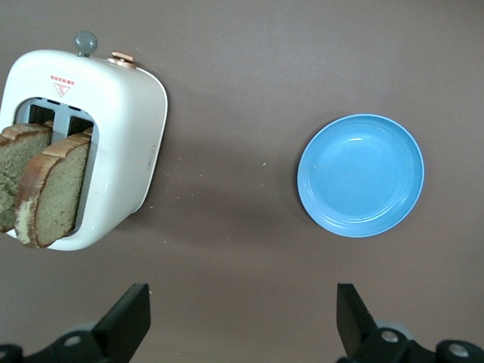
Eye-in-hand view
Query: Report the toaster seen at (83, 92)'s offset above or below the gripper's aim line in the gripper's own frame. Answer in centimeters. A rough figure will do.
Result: up by 13
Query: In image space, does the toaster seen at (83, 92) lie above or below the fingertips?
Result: above
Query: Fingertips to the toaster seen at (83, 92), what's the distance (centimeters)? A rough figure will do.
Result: 28
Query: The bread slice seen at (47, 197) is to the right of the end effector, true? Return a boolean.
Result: false
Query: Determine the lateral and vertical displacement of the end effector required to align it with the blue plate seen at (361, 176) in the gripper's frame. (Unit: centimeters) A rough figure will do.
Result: right by 17, up by 2
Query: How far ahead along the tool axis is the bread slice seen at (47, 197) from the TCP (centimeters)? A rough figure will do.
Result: 13
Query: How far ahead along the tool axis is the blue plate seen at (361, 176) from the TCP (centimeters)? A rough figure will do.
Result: 36
